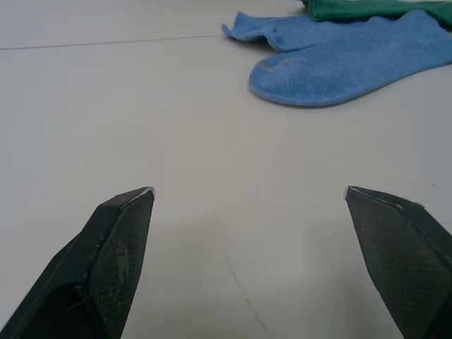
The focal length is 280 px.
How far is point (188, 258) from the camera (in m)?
0.114
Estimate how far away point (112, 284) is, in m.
0.065
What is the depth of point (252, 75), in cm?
21.2
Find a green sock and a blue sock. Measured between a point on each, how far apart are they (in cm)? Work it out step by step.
Green sock: pixel (322, 10), depth ≈ 30.0 cm
Blue sock: pixel (297, 32), depth ≈ 28.1 cm
Difference in the image plane ≈ 4.7 cm
Depth difference = 30.0 - 28.1 = 1.9 cm
Total distance = √(difference in the image plane² + depth difference²) = √(4.7² + 1.9²) = 5.1 cm
